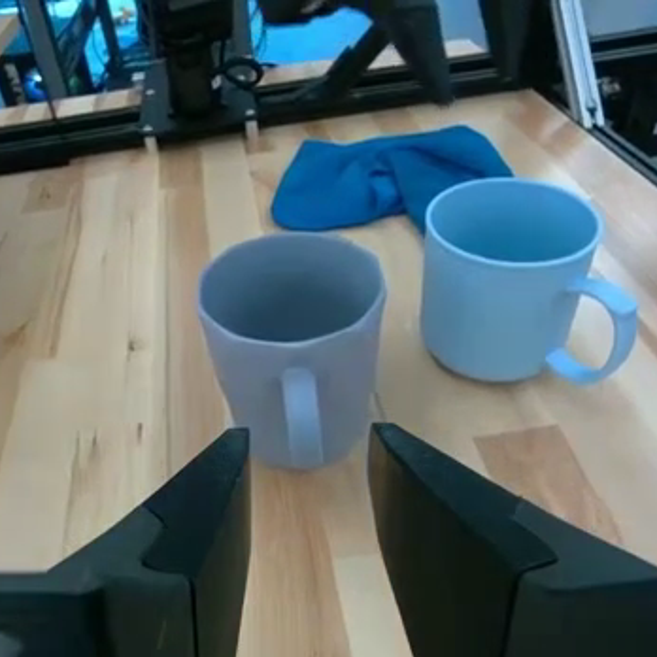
If a crop mistakenly cut the light blue mug at pixel x=514, y=229 out of the photo, which half was removed, right or left?
Right.

To switch this shot from landscape to portrait, suppose you rotate it a quarter turn to the right, clockwise. Would the light blue mug at pixel x=514, y=229 then sit below or above the handle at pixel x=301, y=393?
Below.

